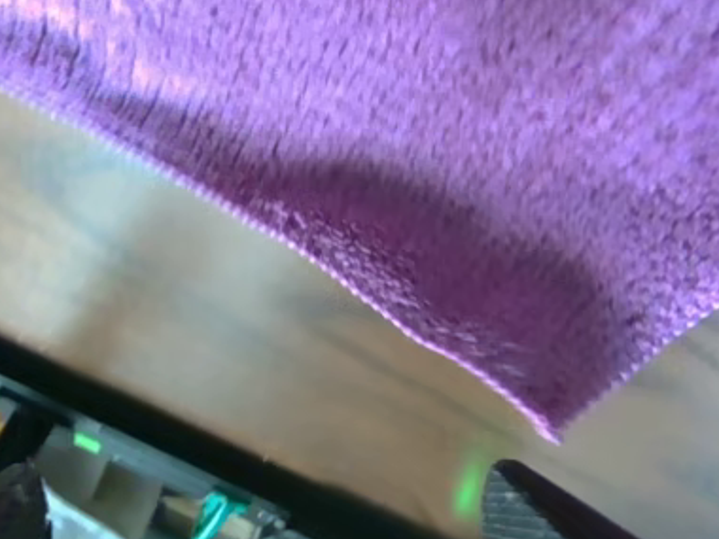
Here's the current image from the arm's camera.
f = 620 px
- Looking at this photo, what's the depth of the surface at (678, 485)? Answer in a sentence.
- Relative to the camera, the surface at (678, 485) sits at a depth of 225 millimeters.
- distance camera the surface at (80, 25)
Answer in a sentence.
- In camera coordinates, the surface at (80, 25) has a depth of 126 millimeters.
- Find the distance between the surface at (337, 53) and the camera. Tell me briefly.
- The surface at (337, 53) is at a depth of 118 millimeters.
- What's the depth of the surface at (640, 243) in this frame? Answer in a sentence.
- The image puts the surface at (640, 243) at a depth of 117 millimeters.
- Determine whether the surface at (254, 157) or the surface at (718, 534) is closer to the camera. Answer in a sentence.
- Measured from the camera, the closer of the surface at (254, 157) and the surface at (718, 534) is the surface at (254, 157).
